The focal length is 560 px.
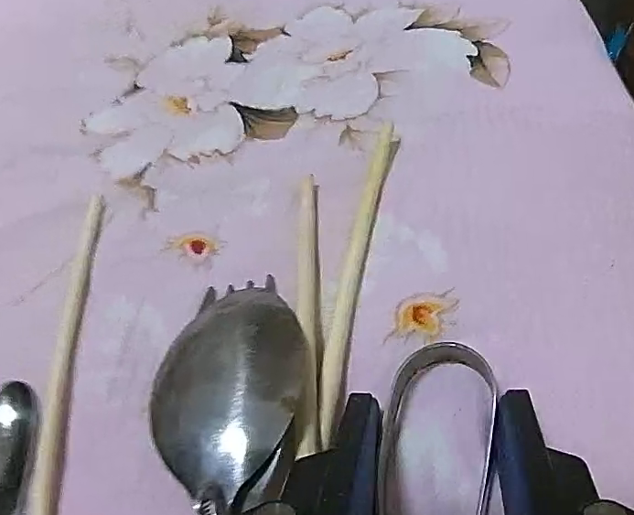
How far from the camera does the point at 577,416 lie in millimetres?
114

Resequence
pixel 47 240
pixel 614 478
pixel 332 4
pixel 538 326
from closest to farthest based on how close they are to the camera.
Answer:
pixel 614 478 → pixel 538 326 → pixel 47 240 → pixel 332 4

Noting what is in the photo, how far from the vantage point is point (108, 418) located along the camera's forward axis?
14.0 cm

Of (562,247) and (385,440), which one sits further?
(562,247)

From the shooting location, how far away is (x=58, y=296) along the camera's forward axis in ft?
0.57

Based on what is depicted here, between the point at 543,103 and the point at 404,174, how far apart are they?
6.2cm

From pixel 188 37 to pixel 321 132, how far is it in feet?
0.40

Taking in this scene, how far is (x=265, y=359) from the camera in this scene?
127 millimetres

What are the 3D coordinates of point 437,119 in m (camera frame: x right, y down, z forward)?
(0.041, -0.049, 0.190)

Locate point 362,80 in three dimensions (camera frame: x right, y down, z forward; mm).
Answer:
(16, -70, 214)

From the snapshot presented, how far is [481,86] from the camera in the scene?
19.8 cm

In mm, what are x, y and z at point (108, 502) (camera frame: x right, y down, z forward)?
(-55, 60, 125)

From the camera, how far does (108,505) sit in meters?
0.12

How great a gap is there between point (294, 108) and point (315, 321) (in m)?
0.10

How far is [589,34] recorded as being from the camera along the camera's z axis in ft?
0.70

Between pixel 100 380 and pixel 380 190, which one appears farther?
pixel 380 190

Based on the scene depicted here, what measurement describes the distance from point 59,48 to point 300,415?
0.948 ft

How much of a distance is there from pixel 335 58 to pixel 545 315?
148 millimetres

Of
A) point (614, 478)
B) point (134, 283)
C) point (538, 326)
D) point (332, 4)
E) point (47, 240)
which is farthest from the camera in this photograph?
point (332, 4)

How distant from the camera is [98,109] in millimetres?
246

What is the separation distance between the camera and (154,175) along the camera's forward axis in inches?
7.97

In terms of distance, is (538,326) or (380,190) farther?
(380,190)

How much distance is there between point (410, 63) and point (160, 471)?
17.3cm
